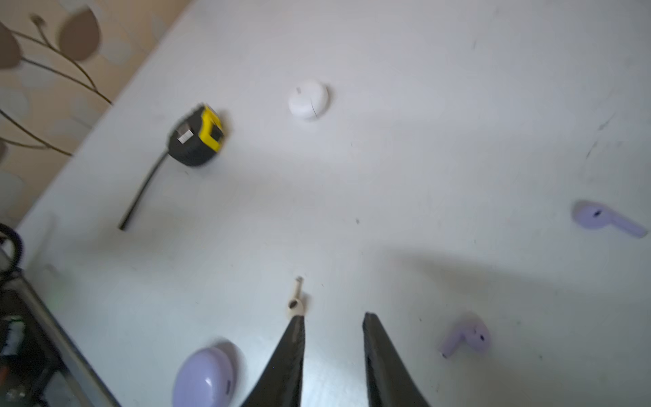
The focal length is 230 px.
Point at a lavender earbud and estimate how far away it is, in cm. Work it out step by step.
Position in the image: (468, 336)
Endpoints: (445, 338), (488, 332)
Apparent size = sqrt((488 - 445)^2 + (338 - 332)^2) = 43 px
True size: about 2.7 cm
Distance = focal length * true size / apparent size = 230 * 2.7 / 43 = 14.4 cm
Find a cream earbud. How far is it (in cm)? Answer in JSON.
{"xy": [296, 304], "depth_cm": 19.6}
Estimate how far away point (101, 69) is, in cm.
52.5
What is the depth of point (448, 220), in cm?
18.3
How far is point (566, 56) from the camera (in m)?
0.20
